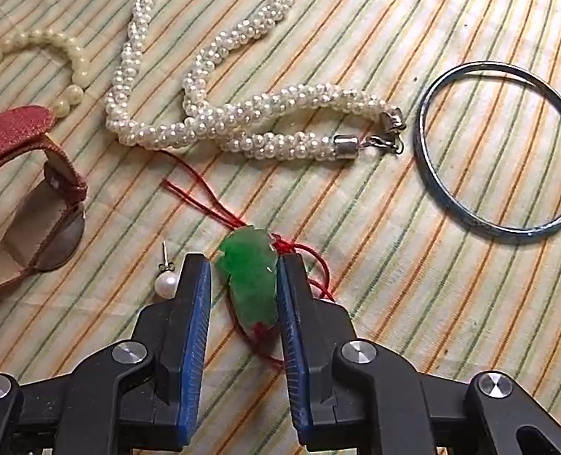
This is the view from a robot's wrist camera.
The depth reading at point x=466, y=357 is 4.9 inches.
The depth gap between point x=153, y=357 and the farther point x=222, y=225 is 2.2 inches.
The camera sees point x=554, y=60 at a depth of 6.0 inches.
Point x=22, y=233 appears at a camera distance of 5.3 inches.
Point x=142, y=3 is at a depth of 6.5 inches.
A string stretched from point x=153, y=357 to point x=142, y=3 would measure 5.8 inches.
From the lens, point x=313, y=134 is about 5.8 inches away.
